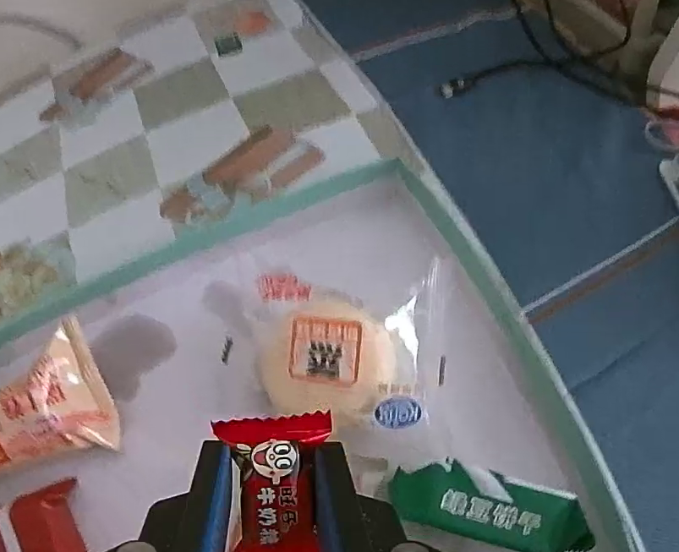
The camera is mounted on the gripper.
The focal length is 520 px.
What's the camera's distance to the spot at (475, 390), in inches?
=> around 9.3 in
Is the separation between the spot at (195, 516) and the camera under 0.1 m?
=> yes
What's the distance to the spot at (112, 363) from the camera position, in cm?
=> around 25.1 cm
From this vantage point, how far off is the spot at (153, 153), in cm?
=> around 32.7 cm
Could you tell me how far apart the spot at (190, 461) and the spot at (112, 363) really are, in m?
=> around 0.071 m
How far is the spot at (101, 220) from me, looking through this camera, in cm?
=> around 30.1 cm
